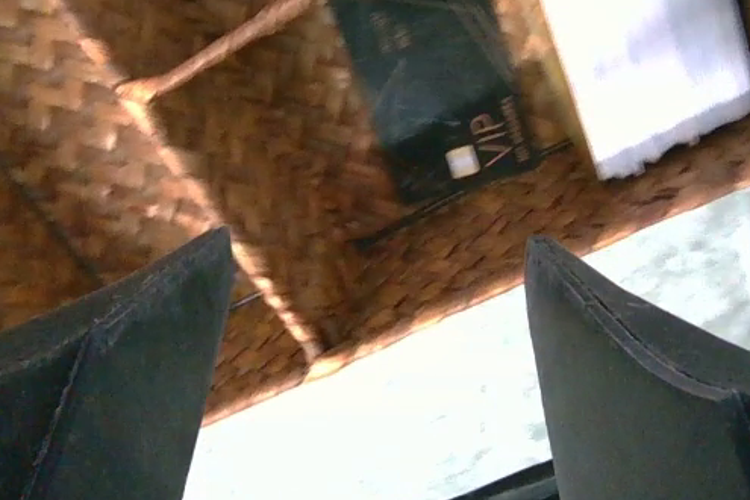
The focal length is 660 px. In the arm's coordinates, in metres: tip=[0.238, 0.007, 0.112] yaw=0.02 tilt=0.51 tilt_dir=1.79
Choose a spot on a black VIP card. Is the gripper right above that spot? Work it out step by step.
Black VIP card: pixel (417, 21)
Spot straight below the gripper: (417, 114)
Gap right in the image ≈ 0.000 m
Gap up in the image ≈ 0.034 m
Image right, in the arm's axes = (cos(yaw), sin(yaw)) = (cos(0.02), sin(0.02)) = (1.000, 0.020)
Image up, in the arm's axes = (-sin(yaw), cos(yaw)) = (-0.020, 1.000)
Move = gap right × image right + gap up × image up = 0.000 × (1.000, 0.020) + 0.034 × (-0.020, 1.000) = (-0.001, 0.034) m
New position = tip + move = (0.238, 0.007) + (-0.001, 0.034) = (0.237, 0.041) m
Distance to move = √((-0.001)² + 0.034²) = 0.034 m
Lined up (within 0.02 m)? 0.034 ≥ 0.02, so no
